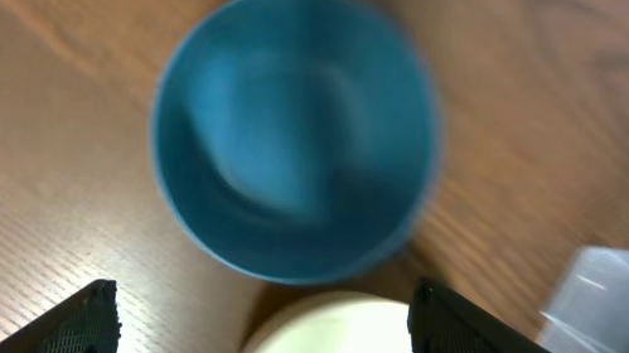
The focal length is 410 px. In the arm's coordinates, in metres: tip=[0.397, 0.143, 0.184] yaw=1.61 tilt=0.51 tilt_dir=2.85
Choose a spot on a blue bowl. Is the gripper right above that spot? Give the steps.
Blue bowl: pixel (295, 136)
Spot straight below the gripper: (206, 212)
Gap right in the picture ≈ 0.065 m
Gap up in the picture ≈ 0.051 m
Picture right, in the arm's axes = (cos(yaw), sin(yaw)) = (cos(1.61), sin(1.61)) = (-0.039, 0.999)
Picture up, in the arm's axes = (-sin(yaw), cos(yaw)) = (-0.999, -0.039)
Move = gap right × picture right + gap up × picture up = 0.065 × (-0.039, 0.999) + 0.051 × (-0.999, -0.039) = (-0.053, 0.063) m
Target = tip + move = (0.397, 0.143) + (-0.053, 0.063) = (0.344, 0.206) m
Length of the move = √((-0.053)² + 0.063²) = 0.082 m
Lined up (within 0.02 m)? 0.082 ≥ 0.02, so no
